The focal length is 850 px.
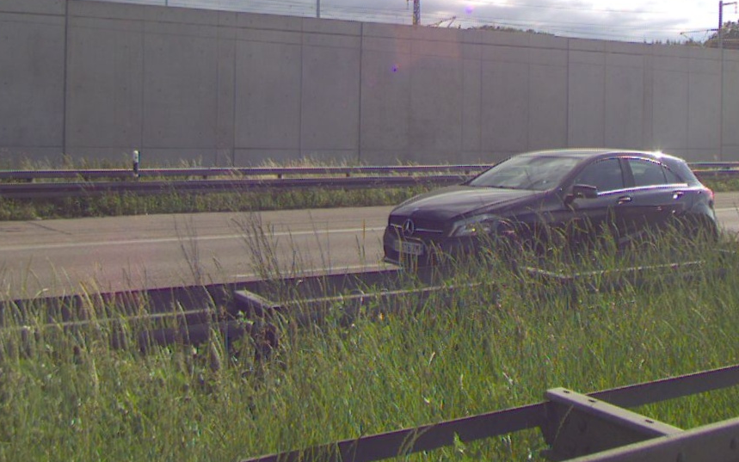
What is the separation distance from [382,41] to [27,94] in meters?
12.2

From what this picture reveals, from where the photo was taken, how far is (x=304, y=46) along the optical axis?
27.4 m

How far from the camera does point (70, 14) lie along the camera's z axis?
23.0 m

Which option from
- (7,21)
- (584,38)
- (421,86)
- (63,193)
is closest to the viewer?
(63,193)

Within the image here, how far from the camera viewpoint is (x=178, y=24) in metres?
24.9

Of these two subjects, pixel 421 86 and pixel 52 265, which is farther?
pixel 421 86

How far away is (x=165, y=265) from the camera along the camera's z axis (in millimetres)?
9569

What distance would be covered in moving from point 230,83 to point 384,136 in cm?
612

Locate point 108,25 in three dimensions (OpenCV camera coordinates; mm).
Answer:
(-7577, -5708, 23719)

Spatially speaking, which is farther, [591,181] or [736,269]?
[591,181]

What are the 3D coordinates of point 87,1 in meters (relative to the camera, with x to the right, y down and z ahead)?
(-8.10, -6.29, 23.30)

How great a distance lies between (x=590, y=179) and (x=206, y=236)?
18.5 ft

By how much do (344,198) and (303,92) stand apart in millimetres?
7420

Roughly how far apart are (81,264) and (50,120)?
583 inches

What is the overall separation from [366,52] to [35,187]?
1428 centimetres

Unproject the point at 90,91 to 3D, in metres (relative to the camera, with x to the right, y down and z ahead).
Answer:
(-8.04, -3.83, 23.64)

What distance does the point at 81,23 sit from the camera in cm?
2326

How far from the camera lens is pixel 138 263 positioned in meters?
9.72

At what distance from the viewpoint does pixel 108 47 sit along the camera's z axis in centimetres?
2380

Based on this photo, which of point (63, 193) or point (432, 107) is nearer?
point (63, 193)

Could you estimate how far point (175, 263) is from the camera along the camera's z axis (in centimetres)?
979

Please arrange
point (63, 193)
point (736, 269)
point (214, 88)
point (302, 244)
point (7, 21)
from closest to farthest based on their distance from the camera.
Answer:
point (736, 269) → point (302, 244) → point (63, 193) → point (7, 21) → point (214, 88)

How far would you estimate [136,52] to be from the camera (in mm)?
24267
